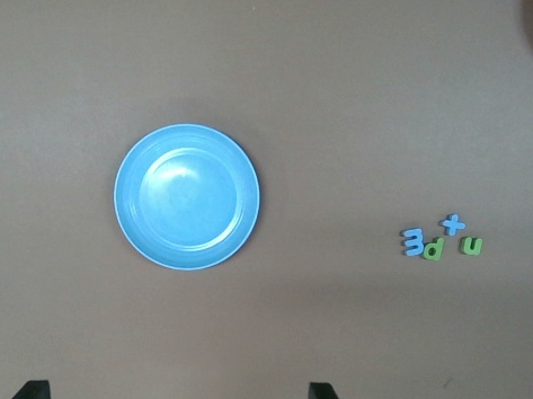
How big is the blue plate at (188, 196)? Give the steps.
Real size: about 20.3 cm
Opposite edges: (113, 197), (260, 197)
Size in pixels = 260 - 113 = 147 px
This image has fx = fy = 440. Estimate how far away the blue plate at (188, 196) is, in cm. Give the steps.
Depth = focal length * real size / size in pixels = 440 * 20.3 / 147 = 60.8 cm
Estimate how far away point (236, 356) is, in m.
0.656
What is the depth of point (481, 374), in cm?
64.0
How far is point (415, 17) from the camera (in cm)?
56.9
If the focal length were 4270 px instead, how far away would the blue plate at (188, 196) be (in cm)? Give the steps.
Depth = focal length * real size / size in pixels = 4270 * 20.3 / 147 = 589.7 cm
